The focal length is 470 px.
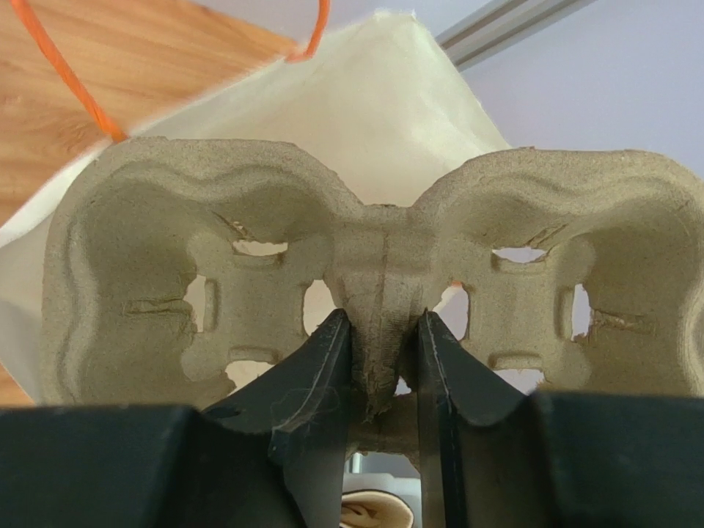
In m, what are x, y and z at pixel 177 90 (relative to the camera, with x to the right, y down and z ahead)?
(-0.154, -0.154, 0.428)

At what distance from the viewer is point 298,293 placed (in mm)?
176

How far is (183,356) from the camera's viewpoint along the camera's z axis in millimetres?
186

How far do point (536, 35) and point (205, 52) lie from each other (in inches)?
11.66

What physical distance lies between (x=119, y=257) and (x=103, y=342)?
29 mm

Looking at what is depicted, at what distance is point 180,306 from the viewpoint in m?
0.187

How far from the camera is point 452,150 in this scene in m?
0.218

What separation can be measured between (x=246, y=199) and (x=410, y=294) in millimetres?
59

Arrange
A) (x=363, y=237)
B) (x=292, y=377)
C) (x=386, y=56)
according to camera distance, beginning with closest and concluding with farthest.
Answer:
(x=292, y=377) → (x=363, y=237) → (x=386, y=56)

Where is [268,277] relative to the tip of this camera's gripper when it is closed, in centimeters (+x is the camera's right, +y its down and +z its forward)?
(-4.0, -1.1, 3.2)

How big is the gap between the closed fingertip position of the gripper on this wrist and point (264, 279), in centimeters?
5.4

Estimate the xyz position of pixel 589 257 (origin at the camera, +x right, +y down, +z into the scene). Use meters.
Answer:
(0.088, -0.003, 0.170)

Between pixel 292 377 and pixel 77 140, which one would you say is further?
pixel 77 140

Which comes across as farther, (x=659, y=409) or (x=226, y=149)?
(x=226, y=149)

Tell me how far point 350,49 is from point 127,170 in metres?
0.127

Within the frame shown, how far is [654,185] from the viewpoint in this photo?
13.1 cm

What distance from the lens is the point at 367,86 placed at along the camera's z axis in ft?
0.734

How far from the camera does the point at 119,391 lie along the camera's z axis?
166mm

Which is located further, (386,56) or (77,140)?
(77,140)

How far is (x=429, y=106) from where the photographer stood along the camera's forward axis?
0.220m

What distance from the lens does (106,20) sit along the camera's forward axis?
0.401 m

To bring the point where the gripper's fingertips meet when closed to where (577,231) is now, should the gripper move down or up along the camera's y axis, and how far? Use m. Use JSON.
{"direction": "up", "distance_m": 0.028}

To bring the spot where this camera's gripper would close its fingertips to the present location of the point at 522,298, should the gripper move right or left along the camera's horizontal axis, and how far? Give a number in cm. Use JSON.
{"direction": "right", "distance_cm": 5.5}

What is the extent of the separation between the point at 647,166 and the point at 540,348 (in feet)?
0.251

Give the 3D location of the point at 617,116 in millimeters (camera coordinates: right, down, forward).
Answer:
(195, -108, 332)

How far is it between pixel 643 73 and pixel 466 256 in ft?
0.847

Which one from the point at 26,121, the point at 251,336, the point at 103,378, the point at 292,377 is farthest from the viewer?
the point at 26,121
